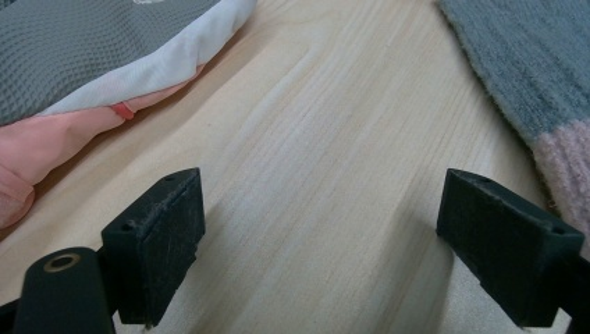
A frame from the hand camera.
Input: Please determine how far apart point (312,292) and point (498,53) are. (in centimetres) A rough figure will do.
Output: My estimate is 13 centimetres.
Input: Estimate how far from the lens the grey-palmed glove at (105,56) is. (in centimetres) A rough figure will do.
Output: The grey-palmed glove at (105,56) sits about 10 centimetres away.
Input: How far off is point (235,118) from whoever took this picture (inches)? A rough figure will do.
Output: 5 inches.
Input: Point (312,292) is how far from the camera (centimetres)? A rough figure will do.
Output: I'd say 9 centimetres.
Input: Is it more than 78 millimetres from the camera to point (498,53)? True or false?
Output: true
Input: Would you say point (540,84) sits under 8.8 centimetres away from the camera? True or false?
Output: false
